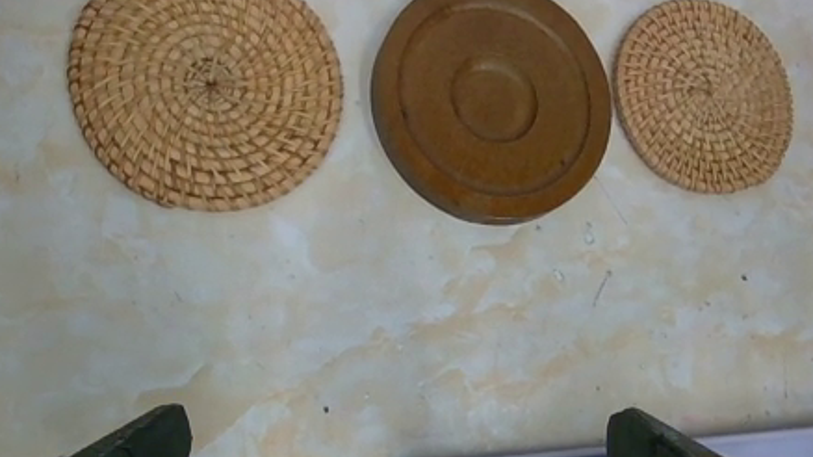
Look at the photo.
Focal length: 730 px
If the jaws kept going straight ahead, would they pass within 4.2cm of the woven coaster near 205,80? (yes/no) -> no
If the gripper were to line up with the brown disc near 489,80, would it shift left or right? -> right
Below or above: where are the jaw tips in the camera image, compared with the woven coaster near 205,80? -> below
